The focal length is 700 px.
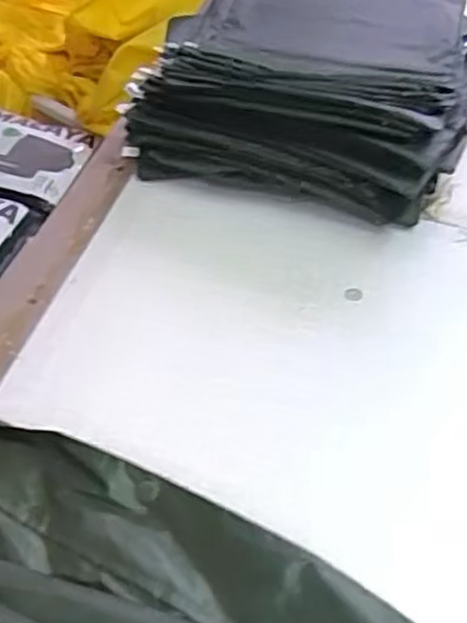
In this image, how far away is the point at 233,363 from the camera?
554mm

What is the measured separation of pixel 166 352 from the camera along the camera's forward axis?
0.562 m

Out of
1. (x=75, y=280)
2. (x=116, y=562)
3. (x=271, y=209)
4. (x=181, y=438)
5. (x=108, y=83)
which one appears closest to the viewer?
(x=116, y=562)

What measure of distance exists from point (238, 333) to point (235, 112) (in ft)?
0.713

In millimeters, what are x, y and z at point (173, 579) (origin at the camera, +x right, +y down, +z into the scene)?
(-36, 161, 429)

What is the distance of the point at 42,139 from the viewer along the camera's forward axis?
125.2 centimetres

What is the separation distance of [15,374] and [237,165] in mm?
282

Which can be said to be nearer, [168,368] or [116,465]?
[116,465]

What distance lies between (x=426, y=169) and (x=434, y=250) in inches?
2.98

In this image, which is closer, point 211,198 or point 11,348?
point 11,348

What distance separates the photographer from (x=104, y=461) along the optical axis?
0.461 meters

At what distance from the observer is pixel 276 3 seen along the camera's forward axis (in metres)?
0.825

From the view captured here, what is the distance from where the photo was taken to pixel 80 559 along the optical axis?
1.433 ft

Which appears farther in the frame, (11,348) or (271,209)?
(271,209)

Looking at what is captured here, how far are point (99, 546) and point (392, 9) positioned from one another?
696 millimetres

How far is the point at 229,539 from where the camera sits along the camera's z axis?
0.437 m

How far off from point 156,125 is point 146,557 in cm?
40.4

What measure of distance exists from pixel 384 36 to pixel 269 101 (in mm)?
259

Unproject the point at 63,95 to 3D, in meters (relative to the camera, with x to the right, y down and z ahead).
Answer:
(-0.337, -0.428, 1.370)

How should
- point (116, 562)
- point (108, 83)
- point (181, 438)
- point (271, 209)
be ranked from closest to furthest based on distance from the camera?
point (116, 562) < point (181, 438) < point (271, 209) < point (108, 83)

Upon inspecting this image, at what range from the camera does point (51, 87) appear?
4.518 feet

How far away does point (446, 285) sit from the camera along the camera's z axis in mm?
612

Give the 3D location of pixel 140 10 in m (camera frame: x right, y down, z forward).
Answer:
(-0.178, -0.580, 1.327)
